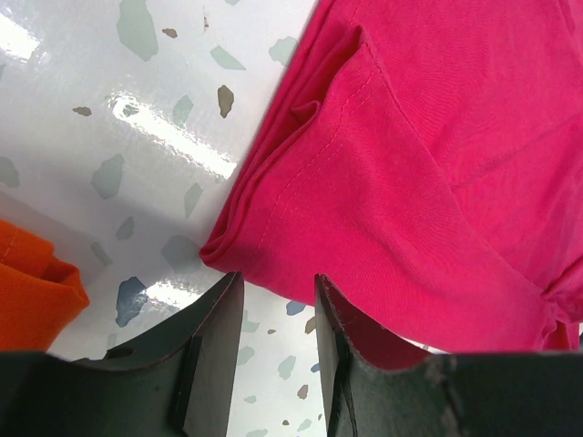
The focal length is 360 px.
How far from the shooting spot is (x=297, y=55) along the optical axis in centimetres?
15.7

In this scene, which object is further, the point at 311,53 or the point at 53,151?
the point at 311,53

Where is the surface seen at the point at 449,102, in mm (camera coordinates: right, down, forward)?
(97, -76, 225)

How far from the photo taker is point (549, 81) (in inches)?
11.28

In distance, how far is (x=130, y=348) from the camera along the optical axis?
73 millimetres

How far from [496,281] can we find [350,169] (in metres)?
0.219

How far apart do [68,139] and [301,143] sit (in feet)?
0.283

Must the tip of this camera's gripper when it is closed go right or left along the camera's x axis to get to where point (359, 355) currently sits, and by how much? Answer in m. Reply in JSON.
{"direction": "right", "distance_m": 0.020}

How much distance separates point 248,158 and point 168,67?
48 mm

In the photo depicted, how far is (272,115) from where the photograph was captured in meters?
0.158

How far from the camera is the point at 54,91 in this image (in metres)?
0.114

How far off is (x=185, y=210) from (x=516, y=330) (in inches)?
14.71

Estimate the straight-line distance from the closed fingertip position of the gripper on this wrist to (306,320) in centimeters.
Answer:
6.8

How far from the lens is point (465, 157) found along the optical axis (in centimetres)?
25.0

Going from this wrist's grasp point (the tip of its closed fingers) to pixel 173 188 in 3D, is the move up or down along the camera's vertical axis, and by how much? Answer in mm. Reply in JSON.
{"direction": "up", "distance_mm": 38}

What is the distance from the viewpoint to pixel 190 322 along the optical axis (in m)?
0.091

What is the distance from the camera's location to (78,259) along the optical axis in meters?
0.131

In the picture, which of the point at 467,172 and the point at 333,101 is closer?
the point at 333,101

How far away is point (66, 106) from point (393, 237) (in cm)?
16.8

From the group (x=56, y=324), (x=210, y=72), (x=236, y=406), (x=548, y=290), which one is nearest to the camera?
(x=56, y=324)

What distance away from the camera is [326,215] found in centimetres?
18.2

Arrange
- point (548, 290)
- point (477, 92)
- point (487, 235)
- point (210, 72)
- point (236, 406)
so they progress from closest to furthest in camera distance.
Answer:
point (210, 72)
point (236, 406)
point (477, 92)
point (487, 235)
point (548, 290)

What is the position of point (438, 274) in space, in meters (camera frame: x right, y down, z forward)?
(0.100, 0.038, 0.250)

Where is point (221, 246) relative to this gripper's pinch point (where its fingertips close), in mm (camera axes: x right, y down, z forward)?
(-25, -14, 6)

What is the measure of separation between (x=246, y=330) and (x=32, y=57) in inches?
5.62

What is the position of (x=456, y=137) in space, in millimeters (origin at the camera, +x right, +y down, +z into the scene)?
(108, -57, 239)

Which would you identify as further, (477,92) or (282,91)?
(477,92)
